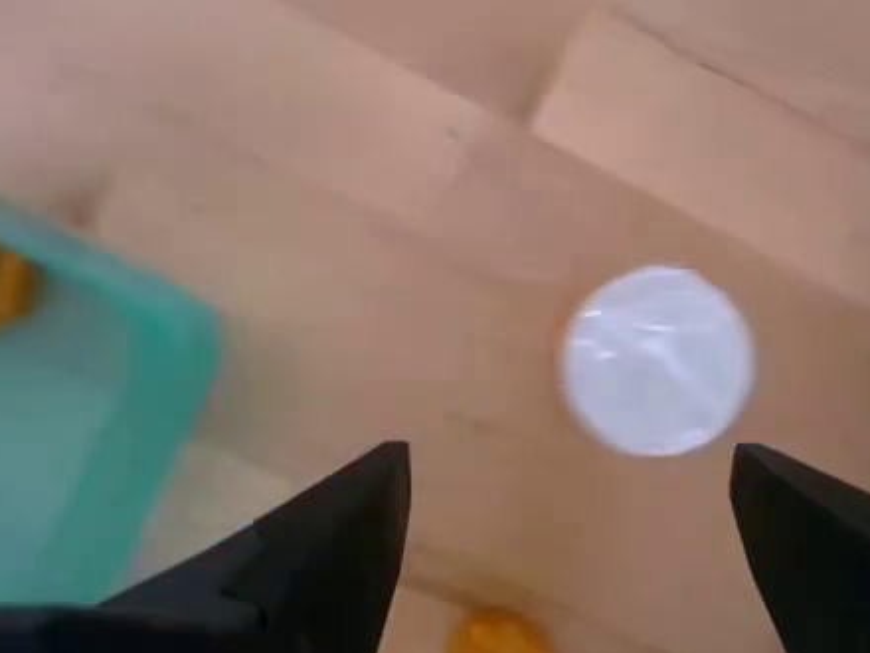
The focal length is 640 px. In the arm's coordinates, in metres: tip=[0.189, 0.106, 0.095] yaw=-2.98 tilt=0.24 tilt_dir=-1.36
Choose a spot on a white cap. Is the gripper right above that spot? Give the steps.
White cap: pixel (661, 347)
Going straight down, the gripper lands at: (555, 369)
Gap right in the picture: about 0.024 m
Gap up in the picture: about 0.014 m
Picture right, in the arm's axes = (cos(yaw), sin(yaw)) = (cos(-2.98), sin(-2.98)) = (-0.987, -0.161)
Picture up, in the arm's axes = (-sin(yaw), cos(yaw)) = (0.161, -0.987)
Move = gap right * picture right + gap up * picture up = 0.024 * (-0.987, -0.161) + 0.014 * (0.161, -0.987) = (-0.021, -0.018) m
Target = tip + move = (0.189, 0.106) + (-0.021, -0.018) = (0.168, 0.088) m
Length of the move = sqrt((-0.021)^2 + (-0.018)^2) = 0.028 m
Lined up (within 0.02 m)? 0.028 >= 0.02, so no
